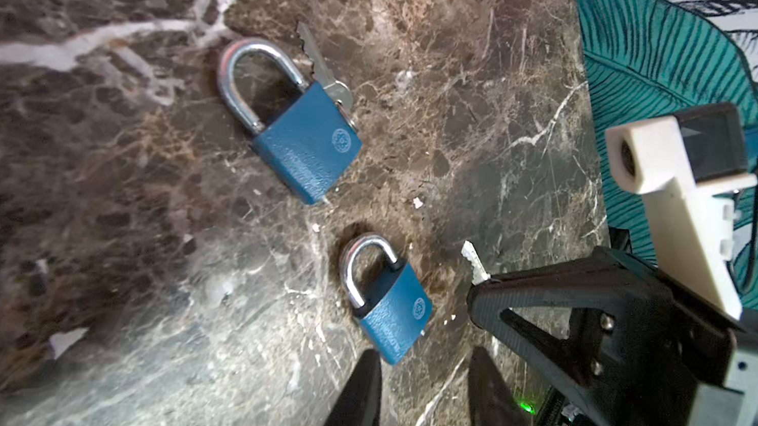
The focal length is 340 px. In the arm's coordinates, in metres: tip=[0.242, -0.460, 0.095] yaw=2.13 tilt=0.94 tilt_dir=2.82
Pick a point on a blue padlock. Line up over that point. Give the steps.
Blue padlock: at (390, 303)
Where the gripper would land: (285, 306)
Offset right in the image: about 0.047 m
Offset up in the image: about -0.006 m
Image right, in the arm's axes = (cos(yaw), sin(yaw)) = (cos(2.13), sin(2.13)) = (-0.531, 0.848)
Image up, in the arm's axes = (-sin(yaw), cos(yaw)) = (-0.848, -0.531)
Move = offset right * image right + offset up * image up = 0.047 * (-0.531, 0.848) + (-0.006) * (-0.848, -0.531) = (-0.020, 0.043) m
Goal = tip + move = (0.242, -0.460) + (-0.020, 0.043) = (0.222, -0.417) m
Length of the move = sqrt((-0.020)^2 + 0.043^2) = 0.047 m
Lined up before moving (within 0.02 m)? 0.047 >= 0.02, so no
